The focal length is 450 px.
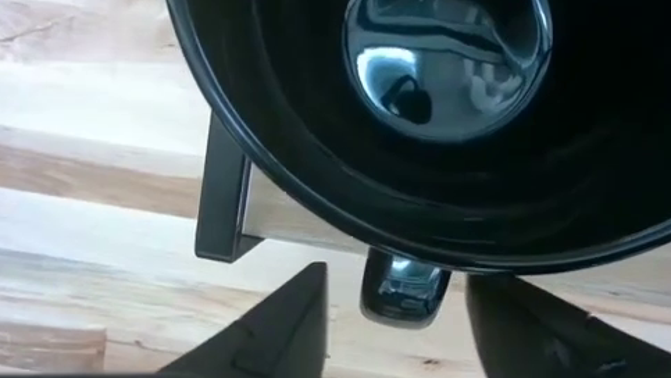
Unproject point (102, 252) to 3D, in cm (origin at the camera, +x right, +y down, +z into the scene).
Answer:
(-16.6, 4.5, 32.6)

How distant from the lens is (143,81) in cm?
31.5

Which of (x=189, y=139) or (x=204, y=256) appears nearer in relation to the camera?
(x=204, y=256)

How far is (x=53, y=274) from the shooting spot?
0.330 m

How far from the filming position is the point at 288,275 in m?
0.315

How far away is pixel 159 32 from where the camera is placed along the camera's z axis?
31.2cm

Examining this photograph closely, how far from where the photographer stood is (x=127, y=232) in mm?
323

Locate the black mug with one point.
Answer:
(466, 86)

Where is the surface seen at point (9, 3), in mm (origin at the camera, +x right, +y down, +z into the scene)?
(-224, -127, 320)

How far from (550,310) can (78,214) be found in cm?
33.3

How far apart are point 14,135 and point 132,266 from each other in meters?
0.124

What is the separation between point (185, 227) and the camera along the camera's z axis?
31.9 cm

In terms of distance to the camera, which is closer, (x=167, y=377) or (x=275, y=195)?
(x=167, y=377)

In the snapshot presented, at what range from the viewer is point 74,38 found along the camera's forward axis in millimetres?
318

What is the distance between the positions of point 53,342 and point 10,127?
0.158 meters

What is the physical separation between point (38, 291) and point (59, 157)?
99mm

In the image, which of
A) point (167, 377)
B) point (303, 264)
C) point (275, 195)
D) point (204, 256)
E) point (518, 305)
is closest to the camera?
point (167, 377)

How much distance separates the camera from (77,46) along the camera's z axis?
12.51 inches
